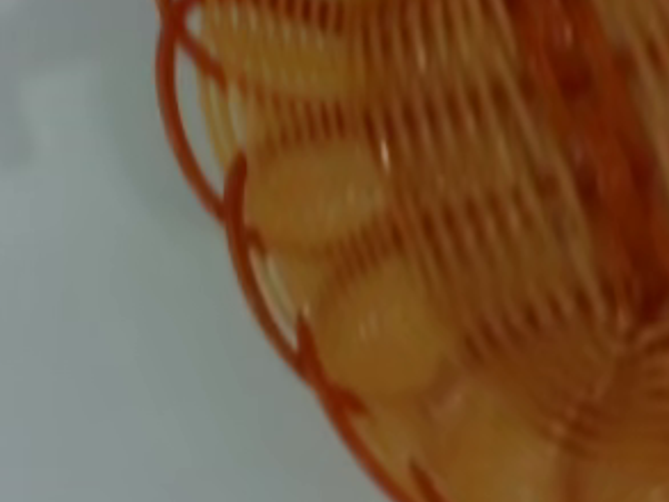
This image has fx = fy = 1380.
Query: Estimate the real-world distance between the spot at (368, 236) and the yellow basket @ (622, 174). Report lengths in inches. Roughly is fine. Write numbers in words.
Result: two inches
